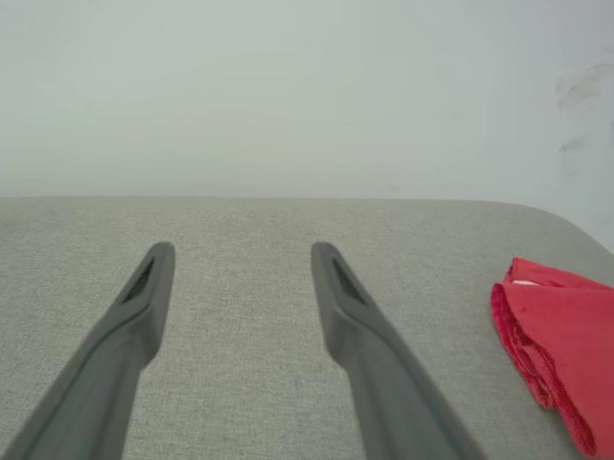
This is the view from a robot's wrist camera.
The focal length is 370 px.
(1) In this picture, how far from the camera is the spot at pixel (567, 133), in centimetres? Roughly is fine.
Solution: Maybe 64 centimetres.
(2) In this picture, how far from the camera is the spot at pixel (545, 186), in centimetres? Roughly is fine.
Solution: Maybe 69 centimetres.
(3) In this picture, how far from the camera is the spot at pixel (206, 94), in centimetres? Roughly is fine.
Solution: Maybe 58 centimetres.
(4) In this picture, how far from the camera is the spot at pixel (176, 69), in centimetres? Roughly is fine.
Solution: Maybe 56 centimetres.
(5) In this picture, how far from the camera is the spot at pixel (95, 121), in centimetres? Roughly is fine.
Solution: Maybe 59 centimetres.
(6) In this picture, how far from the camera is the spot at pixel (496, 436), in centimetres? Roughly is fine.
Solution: Maybe 25 centimetres.
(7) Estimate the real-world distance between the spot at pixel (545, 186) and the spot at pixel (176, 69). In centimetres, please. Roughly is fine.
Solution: Roughly 64 centimetres.
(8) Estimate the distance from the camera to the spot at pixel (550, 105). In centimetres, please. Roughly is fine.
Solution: Depth: 62 centimetres.
